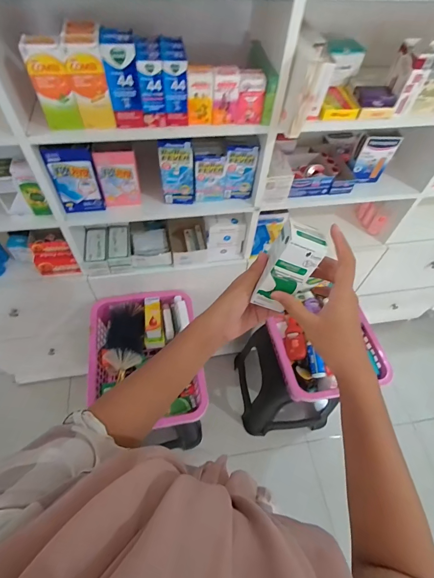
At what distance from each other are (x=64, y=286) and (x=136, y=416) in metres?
0.852

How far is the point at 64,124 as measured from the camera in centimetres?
61.0

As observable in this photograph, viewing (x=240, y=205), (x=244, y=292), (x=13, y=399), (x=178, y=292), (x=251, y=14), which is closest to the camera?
(x=244, y=292)

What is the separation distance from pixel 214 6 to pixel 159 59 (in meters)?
0.211

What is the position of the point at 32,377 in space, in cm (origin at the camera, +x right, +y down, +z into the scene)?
(-79.3, 38.0, 137.1)

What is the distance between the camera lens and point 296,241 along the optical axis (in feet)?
1.138

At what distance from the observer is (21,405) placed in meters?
1.429

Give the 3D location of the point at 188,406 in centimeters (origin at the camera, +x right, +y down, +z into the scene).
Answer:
(-8.0, 32.9, 89.1)

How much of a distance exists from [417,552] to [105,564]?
0.321 m

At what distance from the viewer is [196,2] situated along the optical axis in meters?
0.608

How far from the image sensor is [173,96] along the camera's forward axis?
587mm

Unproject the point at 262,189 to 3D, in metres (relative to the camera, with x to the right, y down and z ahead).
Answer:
(0.113, -0.245, 0.788)

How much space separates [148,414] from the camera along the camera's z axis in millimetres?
430

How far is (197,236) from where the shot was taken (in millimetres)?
1013

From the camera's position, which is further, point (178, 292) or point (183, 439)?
point (183, 439)

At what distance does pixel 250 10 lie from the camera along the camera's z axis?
66.7cm

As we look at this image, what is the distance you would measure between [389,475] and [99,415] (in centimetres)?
34.7

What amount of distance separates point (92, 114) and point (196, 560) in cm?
66.8

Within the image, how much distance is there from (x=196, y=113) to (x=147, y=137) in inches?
4.36

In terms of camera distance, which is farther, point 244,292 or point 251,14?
point 251,14

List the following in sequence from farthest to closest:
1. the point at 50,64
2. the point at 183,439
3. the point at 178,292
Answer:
the point at 183,439, the point at 178,292, the point at 50,64

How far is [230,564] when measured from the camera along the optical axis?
225 millimetres
